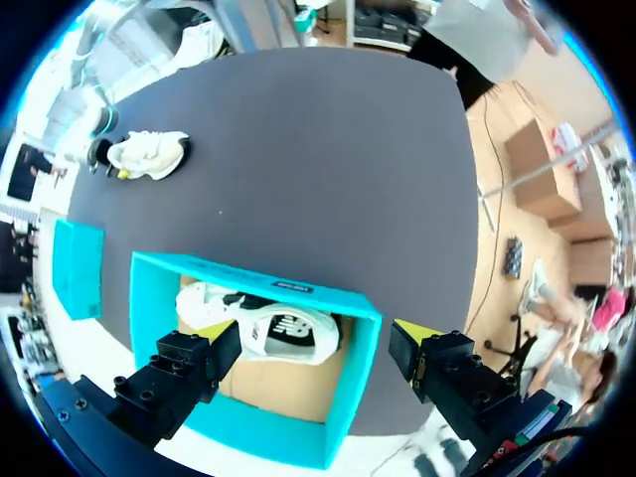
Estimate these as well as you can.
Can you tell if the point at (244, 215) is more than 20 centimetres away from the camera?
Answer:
yes
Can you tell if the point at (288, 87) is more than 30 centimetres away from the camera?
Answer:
yes
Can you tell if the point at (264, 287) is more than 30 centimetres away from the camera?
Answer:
no
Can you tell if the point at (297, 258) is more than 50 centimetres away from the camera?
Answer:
no
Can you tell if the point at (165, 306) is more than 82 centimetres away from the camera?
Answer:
no
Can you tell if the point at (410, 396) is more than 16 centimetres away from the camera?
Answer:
yes
